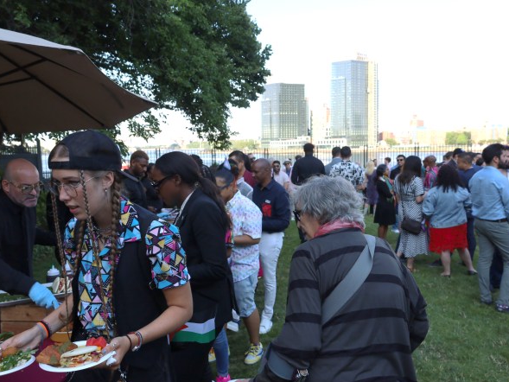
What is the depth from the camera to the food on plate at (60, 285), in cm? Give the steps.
Edge pixels: (51, 287), (71, 287)
True size across the view ≈ 13.4 cm
Size in pixels = 71 - 51 = 20 px
Focal length ≈ 480 px
Depth = focal length · true size / size in pixels = 480 · 13.4 / 20 = 321.6 cm
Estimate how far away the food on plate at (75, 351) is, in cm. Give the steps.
Edge pixels: (36, 357), (104, 346)
True size across the view ≈ 27.0 cm
Size in pixels = √((104 - 36)² + (357 - 346)²) = 69 px
Depth = focal length · true size / size in pixels = 480 · 27.0 / 69 = 187.8 cm
